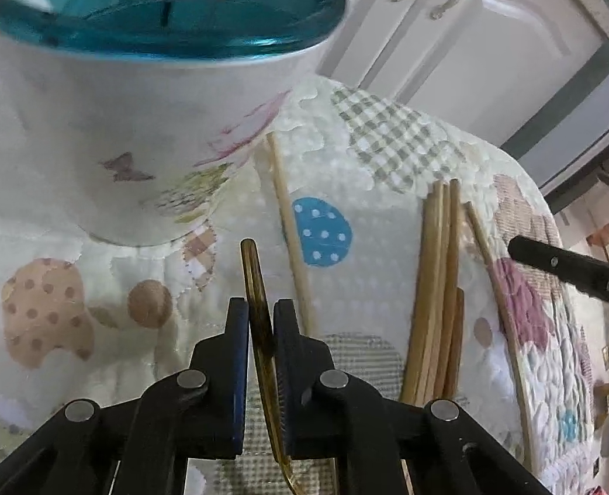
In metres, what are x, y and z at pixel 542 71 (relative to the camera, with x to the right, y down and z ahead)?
(0.485, -0.329, 0.534)

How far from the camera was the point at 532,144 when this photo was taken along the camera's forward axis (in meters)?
0.71

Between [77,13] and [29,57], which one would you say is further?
[77,13]

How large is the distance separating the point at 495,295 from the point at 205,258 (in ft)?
0.68

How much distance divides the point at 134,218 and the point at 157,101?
0.07 meters

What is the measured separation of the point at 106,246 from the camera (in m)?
0.14

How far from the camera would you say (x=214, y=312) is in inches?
6.09

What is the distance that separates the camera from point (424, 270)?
0.21 m

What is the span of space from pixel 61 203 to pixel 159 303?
0.228 feet

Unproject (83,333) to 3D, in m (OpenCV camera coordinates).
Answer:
(-0.090, 0.037, 0.126)

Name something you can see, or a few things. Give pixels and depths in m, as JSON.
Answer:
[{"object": "holder", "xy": [158, 77], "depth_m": 0.062}, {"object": "fork", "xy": [263, 352], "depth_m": 0.124}]

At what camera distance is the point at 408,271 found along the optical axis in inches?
8.37

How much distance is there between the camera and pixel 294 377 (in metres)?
0.08

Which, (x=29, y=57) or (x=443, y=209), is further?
(x=443, y=209)

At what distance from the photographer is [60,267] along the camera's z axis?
13.2 centimetres

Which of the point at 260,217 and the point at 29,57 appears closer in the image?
the point at 29,57

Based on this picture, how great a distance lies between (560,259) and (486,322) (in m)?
0.07

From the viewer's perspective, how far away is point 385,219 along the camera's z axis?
22.3 cm
